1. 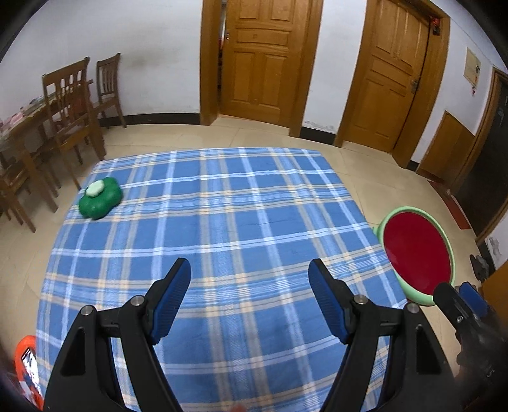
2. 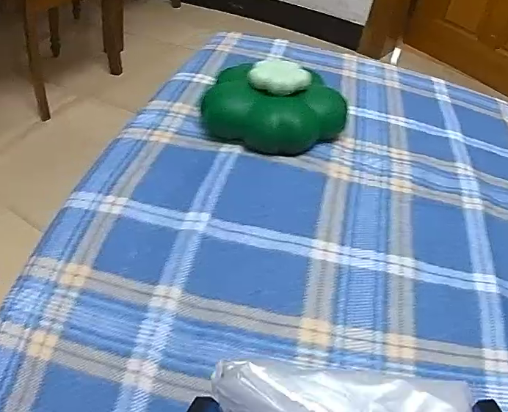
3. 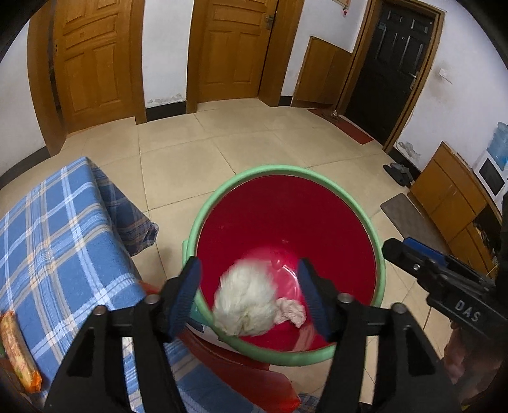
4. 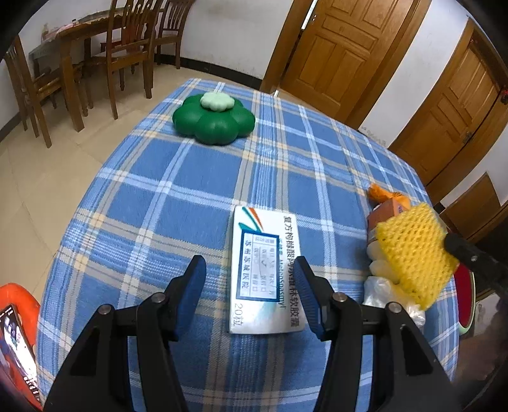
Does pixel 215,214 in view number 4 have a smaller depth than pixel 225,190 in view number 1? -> Yes
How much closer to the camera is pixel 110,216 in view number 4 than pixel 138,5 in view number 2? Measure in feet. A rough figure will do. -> 7 ft
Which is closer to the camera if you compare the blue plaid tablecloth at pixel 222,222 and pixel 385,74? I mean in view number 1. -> The blue plaid tablecloth at pixel 222,222
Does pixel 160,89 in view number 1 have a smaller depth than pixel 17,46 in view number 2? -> Yes
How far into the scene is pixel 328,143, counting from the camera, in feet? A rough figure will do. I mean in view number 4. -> 1 ft
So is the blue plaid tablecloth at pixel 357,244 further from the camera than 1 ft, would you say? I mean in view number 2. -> No
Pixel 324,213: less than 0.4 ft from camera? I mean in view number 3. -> No
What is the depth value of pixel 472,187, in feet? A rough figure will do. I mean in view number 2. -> 1 ft
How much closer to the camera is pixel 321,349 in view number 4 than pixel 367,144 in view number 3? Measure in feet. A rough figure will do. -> 5 ft
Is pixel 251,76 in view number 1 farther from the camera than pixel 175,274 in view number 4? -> Yes
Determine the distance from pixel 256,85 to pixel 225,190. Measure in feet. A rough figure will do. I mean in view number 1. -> 6 ft
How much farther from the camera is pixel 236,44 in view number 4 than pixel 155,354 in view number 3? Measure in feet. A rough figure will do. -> 4 ft
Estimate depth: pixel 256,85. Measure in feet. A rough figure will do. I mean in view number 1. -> 6 ft
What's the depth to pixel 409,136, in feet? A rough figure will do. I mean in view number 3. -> 5 ft
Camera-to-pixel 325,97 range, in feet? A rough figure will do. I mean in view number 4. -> 5 ft
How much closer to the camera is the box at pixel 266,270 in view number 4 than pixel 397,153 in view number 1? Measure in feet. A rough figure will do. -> 5 ft
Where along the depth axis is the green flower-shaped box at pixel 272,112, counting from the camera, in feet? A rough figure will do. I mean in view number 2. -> 1 ft
